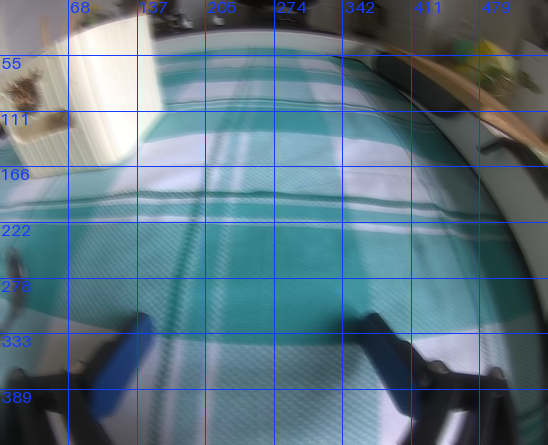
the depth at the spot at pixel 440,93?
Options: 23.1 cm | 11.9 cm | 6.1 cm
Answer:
23.1 cm
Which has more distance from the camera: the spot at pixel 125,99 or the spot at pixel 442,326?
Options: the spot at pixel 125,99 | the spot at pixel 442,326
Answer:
the spot at pixel 125,99
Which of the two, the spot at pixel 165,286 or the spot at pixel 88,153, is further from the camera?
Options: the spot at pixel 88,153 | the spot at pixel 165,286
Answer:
the spot at pixel 88,153
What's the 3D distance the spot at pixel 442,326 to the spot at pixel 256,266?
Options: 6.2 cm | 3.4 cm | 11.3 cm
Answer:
11.3 cm
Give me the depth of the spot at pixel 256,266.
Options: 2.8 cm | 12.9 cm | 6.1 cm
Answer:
12.9 cm
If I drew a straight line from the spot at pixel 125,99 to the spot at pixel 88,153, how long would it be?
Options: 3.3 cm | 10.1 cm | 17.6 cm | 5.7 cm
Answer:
5.7 cm
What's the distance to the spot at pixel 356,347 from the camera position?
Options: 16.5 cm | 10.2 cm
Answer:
10.2 cm
